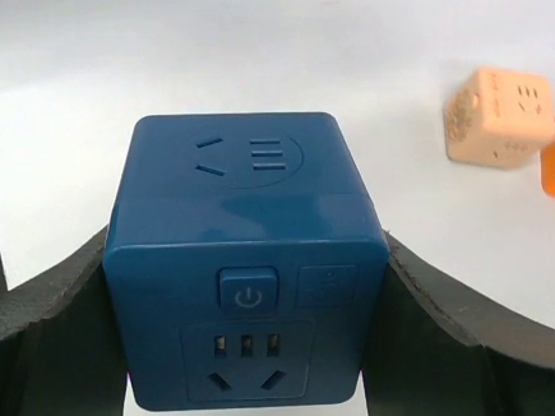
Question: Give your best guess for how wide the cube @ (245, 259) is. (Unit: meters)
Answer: 0.06 meters

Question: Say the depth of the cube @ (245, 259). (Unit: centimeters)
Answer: 11 centimeters

